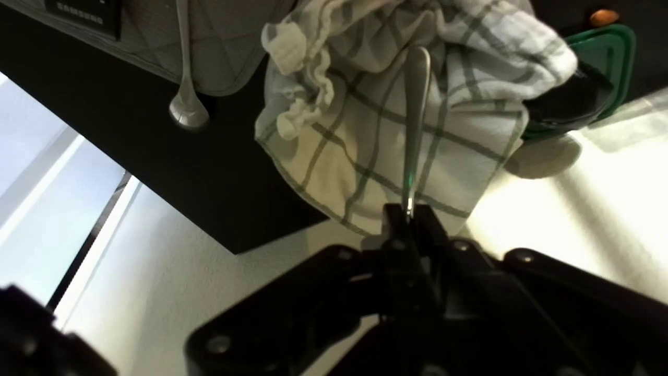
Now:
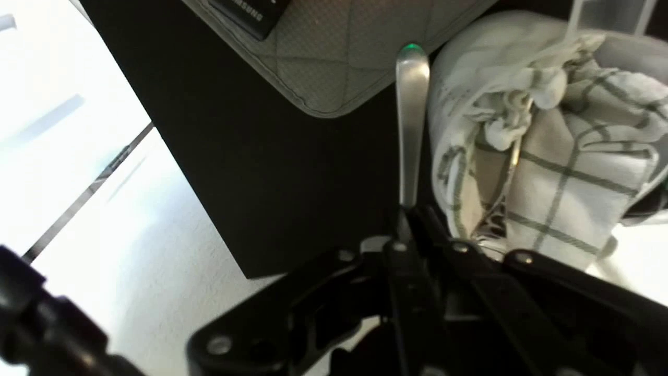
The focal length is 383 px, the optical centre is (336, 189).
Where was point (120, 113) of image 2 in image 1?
hidden
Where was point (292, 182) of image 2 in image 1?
[229, 162]
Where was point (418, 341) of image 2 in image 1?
on the gripper
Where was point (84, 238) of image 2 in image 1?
[115, 240]
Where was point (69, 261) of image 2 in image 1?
[105, 262]
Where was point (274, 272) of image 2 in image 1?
[255, 244]
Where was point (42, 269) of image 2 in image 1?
[86, 272]
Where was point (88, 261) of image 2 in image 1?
[118, 260]
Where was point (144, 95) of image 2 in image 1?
[62, 115]
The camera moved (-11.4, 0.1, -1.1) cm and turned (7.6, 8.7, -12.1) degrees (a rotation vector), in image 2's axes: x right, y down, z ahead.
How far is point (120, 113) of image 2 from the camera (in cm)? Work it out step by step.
Match in image 1: hidden, so can't triangulate
Estimated depth ≈ 95.0 cm
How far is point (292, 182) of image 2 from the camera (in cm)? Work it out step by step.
Match in image 1: (229, 162)
Lens distortion: small
With the camera's turn undone = (229, 162) rotated by (-7.6, -8.7, 12.1) degrees = (167, 183)
Disparity in x = 167 − 292 = -125 px
Pixels from centre = 167 − 336 = -169 px
Depth = (focal length × move right − pixels from centre × move ahead) ÷ disparity = (383 × (-11.4) − (-169) × (-1.1)) ÷ (-125) = (-4366.2 − 185.9) ÷ (-125) = -4552.1 ÷ (-125) = 36.4 cm
